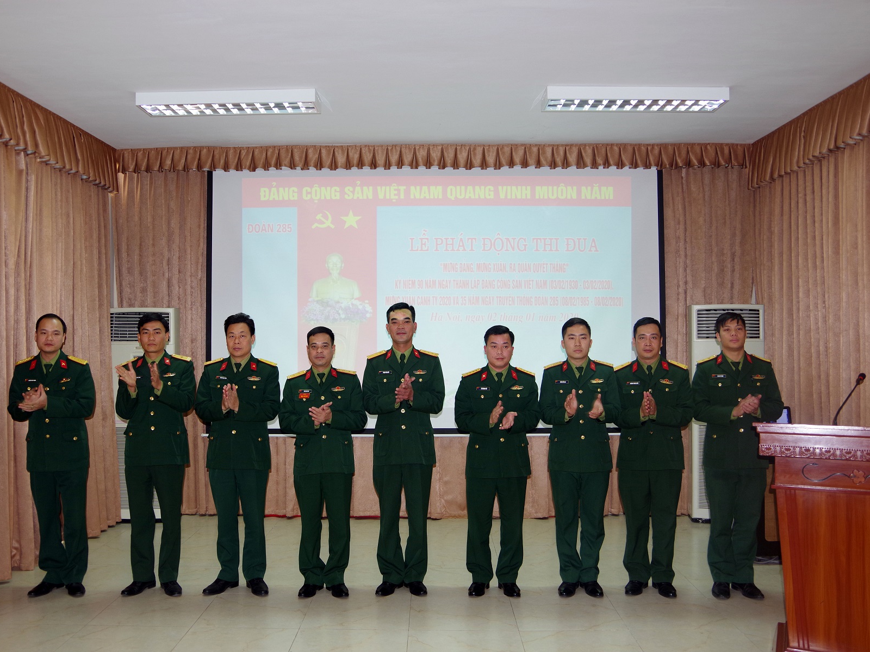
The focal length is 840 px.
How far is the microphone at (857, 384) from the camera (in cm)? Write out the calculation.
Opposite edges: (864, 373), (832, 425)
Actual size across the view ≈ 29.8 cm
Size in the image = sqrt((864 - 832)^2 + (425 - 373)^2) = 61 px
Distance from the camera = focal length * actual size / size in the image = 840 * 29.8 / 61 = 410.4 cm
